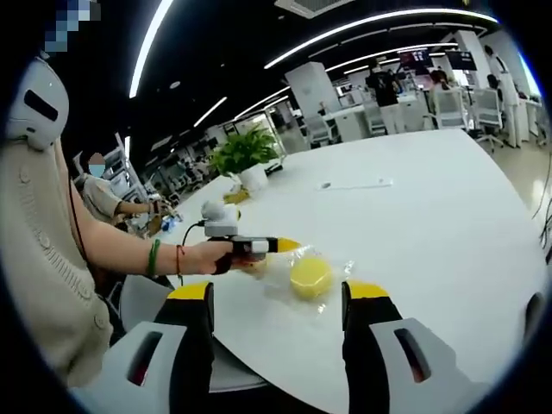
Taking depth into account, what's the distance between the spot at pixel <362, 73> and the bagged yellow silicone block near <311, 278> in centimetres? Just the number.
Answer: 677
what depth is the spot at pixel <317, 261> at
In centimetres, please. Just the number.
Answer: 33
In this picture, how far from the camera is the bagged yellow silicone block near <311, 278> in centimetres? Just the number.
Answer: 30
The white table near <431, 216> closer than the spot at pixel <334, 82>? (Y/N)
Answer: Y.
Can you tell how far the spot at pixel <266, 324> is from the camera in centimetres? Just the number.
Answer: 28
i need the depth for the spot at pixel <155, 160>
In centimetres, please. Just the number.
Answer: 469
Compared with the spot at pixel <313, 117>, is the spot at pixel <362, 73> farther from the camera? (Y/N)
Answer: Y.
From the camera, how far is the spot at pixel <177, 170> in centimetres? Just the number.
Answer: 506
